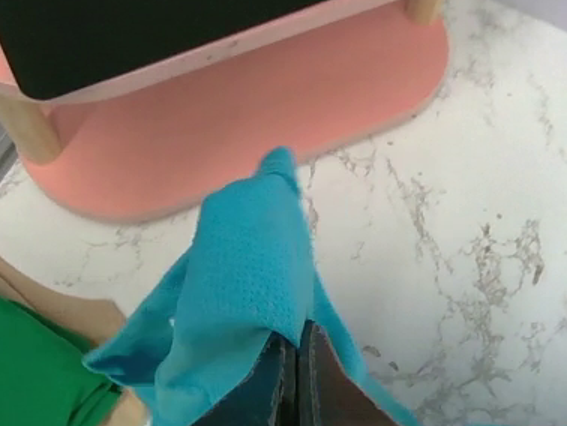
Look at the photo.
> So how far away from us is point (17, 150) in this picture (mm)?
478 millimeters.
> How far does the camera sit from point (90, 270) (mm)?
481 millimeters.
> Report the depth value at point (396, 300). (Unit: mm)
482 millimeters.
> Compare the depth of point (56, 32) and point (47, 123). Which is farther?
Point (47, 123).
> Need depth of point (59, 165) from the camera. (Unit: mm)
487 millimeters.
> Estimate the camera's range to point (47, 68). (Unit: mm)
323 millimeters.
